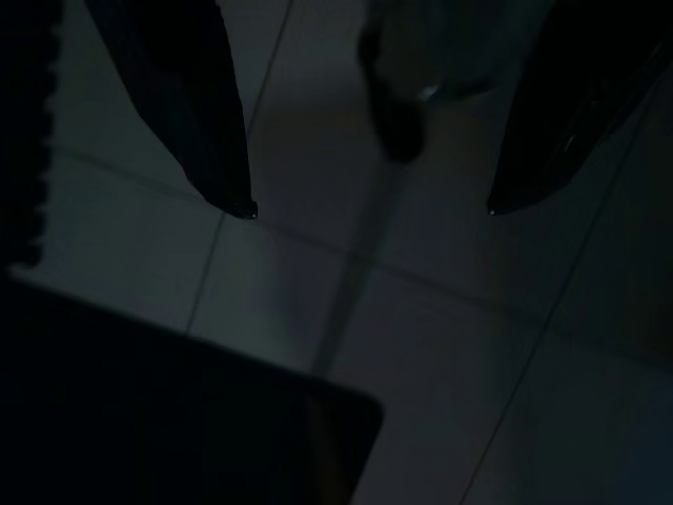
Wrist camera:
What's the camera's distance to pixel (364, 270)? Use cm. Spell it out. Seventy-five centimetres.
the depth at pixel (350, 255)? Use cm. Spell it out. Seventy-five centimetres.
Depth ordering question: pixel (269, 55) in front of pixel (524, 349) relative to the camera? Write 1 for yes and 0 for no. 1
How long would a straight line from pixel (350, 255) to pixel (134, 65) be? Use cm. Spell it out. Sixty-eight centimetres.
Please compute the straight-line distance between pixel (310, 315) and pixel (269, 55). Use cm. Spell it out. Forty-five centimetres.
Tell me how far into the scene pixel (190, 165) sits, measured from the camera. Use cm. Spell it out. Nine centimetres.
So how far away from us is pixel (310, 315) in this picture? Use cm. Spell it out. Seventy-eight centimetres.
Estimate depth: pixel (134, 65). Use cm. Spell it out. Seven centimetres.
